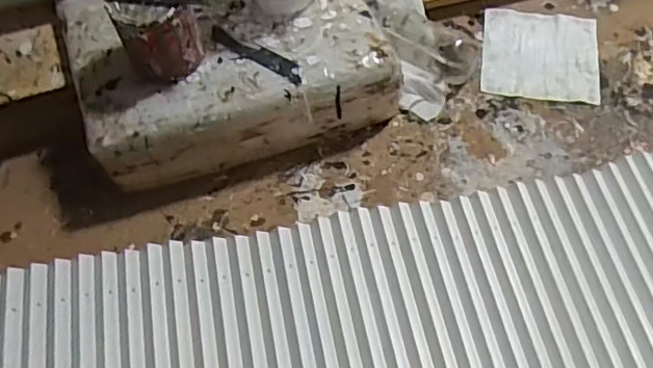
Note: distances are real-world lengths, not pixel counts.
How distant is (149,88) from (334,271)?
9.72 inches

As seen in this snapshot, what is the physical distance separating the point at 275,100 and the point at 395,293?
212 millimetres

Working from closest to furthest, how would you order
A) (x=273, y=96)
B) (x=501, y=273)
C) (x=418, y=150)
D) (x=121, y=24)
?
(x=501, y=273)
(x=121, y=24)
(x=273, y=96)
(x=418, y=150)

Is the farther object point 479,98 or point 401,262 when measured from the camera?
point 479,98

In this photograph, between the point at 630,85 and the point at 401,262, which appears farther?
the point at 630,85

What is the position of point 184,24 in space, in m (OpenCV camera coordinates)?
(-0.118, -0.133, 0.510)

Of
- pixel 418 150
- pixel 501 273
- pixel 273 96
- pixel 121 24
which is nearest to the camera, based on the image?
pixel 501 273

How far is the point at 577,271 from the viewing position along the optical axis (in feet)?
1.438

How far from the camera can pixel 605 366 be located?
1.327 feet

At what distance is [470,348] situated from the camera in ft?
1.356

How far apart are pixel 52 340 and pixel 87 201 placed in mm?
196

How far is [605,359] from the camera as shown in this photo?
1.334ft

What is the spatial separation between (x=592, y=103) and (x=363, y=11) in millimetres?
269

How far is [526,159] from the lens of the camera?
609 millimetres

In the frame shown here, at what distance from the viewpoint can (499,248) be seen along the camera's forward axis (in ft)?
1.481

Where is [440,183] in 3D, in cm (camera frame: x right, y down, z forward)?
(11.4, -0.1, 59.9)

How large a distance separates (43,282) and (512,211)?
35.9 centimetres

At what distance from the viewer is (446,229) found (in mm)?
463

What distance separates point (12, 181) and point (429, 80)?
44.6 cm

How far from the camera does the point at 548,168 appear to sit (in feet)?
1.978

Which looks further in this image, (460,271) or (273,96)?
(273,96)

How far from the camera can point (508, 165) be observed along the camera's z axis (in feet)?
1.991

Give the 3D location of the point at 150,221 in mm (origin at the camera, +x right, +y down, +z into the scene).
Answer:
(-170, 37, 590)
